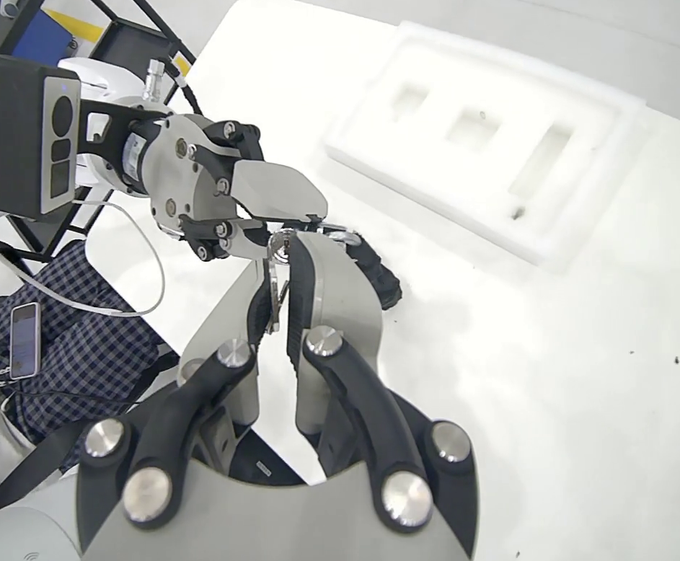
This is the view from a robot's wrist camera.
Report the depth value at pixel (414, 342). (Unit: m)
The depth is 0.443 metres.
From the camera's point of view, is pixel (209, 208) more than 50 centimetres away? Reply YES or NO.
NO
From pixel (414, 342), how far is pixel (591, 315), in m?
~0.193 metres
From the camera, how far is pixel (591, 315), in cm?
40.3 centimetres, roughly.
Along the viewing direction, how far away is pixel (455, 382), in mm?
About 426 millimetres from the camera.
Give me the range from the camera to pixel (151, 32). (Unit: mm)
923 millimetres, roughly.
